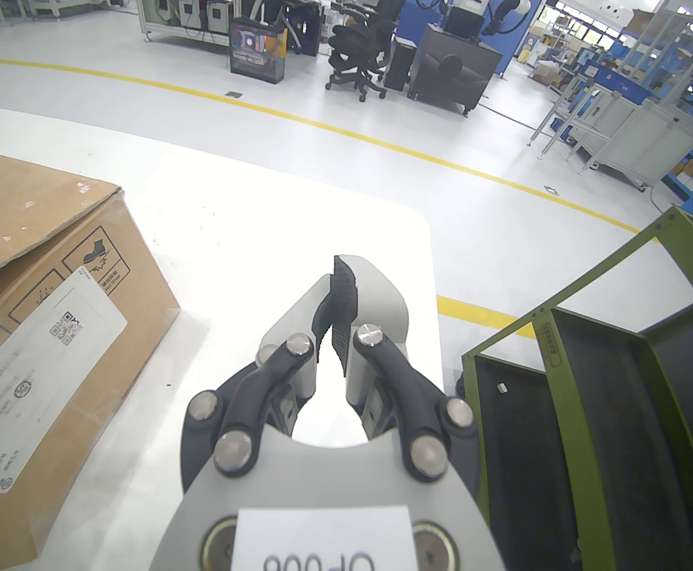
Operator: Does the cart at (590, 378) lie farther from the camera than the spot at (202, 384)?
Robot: Yes
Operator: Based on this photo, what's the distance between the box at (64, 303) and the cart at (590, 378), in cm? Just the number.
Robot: 85.7
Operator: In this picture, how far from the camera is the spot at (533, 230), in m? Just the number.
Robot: 1.690
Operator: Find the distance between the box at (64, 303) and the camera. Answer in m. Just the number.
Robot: 0.153
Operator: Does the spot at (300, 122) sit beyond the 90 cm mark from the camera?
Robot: Yes
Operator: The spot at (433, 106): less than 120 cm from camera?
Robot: No
